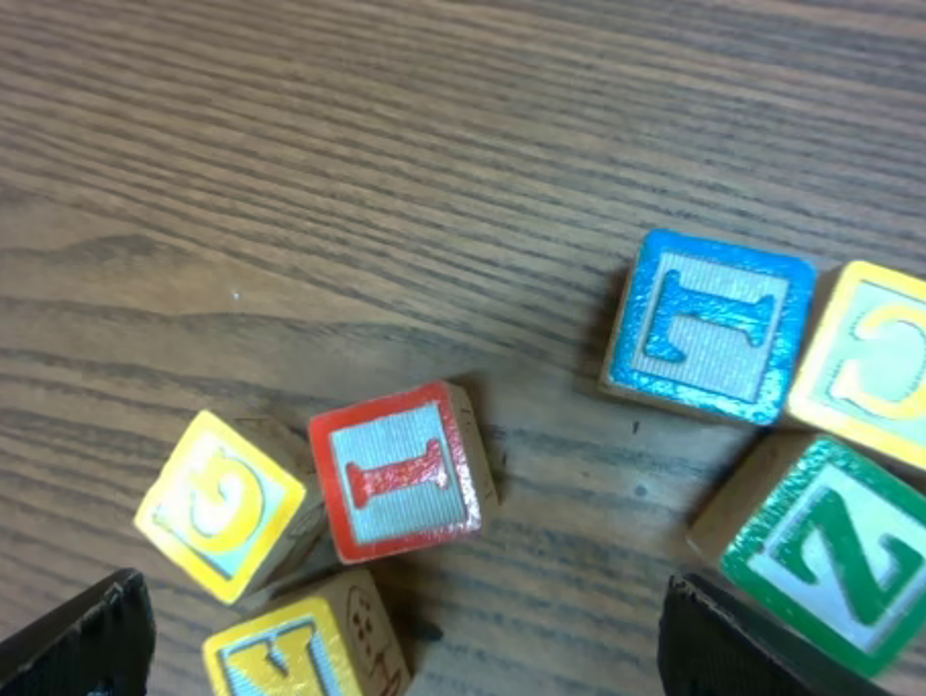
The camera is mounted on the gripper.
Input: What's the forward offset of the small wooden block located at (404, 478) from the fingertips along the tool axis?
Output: 0.035 meters from the fingertips.
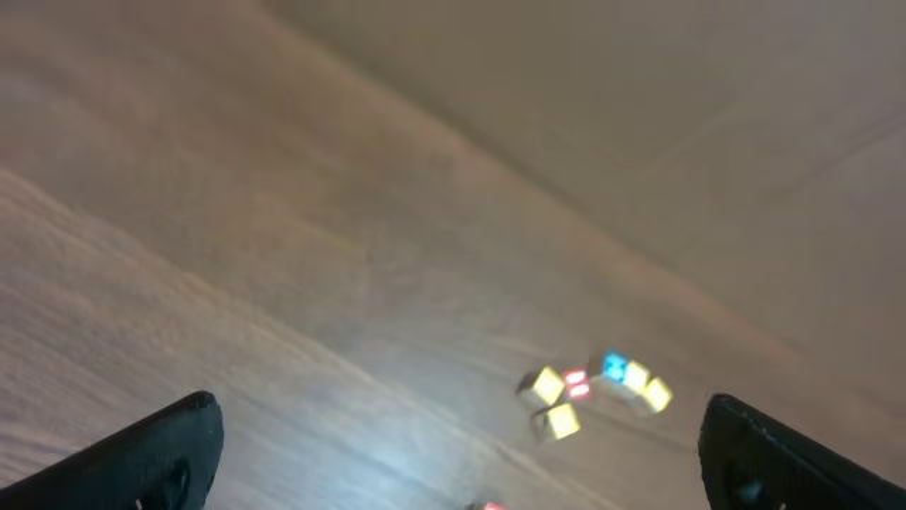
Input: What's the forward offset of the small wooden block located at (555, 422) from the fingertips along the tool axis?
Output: 0.293 meters from the fingertips.
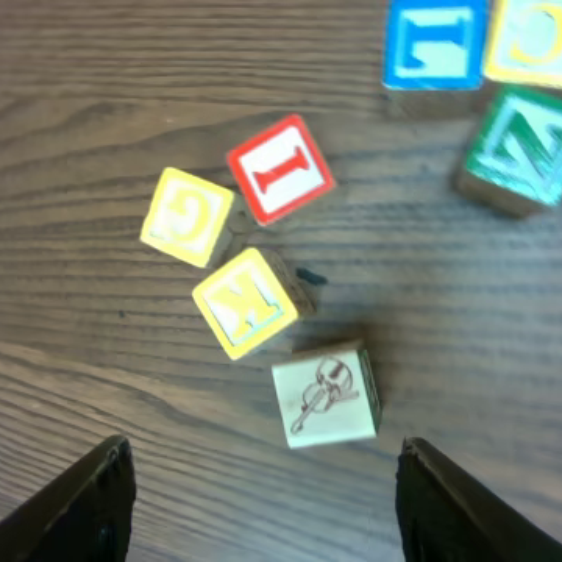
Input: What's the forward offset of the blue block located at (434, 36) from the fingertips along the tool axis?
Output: 0.106 meters from the fingertips.
